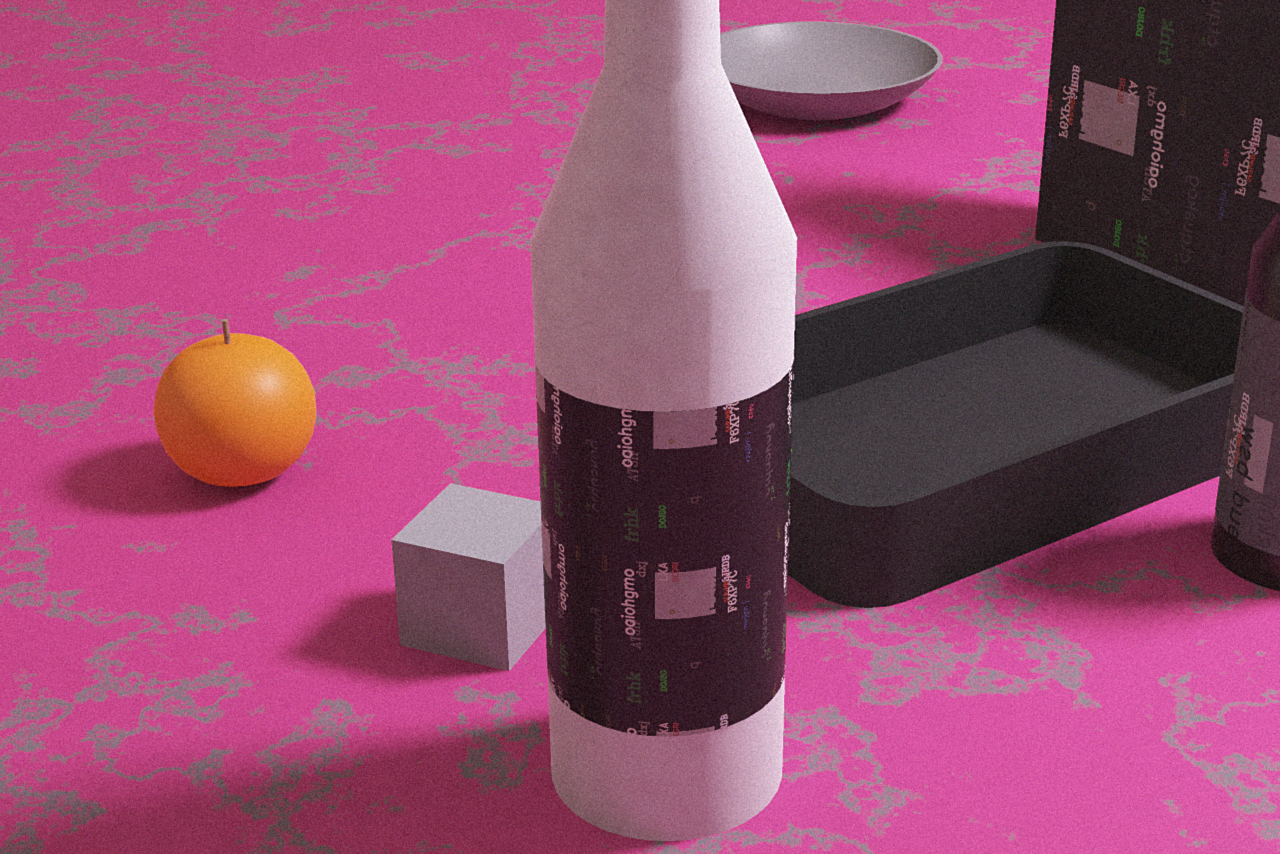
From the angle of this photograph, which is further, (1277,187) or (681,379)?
(1277,187)

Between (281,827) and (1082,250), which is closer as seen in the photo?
(281,827)

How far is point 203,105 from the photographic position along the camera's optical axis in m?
1.272

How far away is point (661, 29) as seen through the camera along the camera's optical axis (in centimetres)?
51.0

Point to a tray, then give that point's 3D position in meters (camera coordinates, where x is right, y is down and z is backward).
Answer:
[990, 398], at (0.157, -0.013, -0.870)

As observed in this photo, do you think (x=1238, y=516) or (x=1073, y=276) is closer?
(x=1238, y=516)

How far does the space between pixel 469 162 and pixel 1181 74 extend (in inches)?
16.96

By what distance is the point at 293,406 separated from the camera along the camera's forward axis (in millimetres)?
788

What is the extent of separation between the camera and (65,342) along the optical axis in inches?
37.10

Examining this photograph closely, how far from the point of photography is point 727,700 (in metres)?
0.586

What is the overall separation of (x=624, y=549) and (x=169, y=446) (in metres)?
0.297

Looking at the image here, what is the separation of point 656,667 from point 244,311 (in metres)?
0.465

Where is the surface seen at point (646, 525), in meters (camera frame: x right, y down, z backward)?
(0.002, 0.028, -0.553)

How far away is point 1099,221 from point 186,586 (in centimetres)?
51.8

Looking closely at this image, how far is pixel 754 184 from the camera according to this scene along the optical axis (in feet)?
1.740

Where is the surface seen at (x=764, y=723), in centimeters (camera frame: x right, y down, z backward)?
(3.9, 9.2, -60.3)

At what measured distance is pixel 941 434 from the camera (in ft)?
2.754

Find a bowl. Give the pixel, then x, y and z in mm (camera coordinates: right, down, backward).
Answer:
(824,68), at (124, -241, -1305)

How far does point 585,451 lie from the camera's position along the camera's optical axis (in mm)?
550
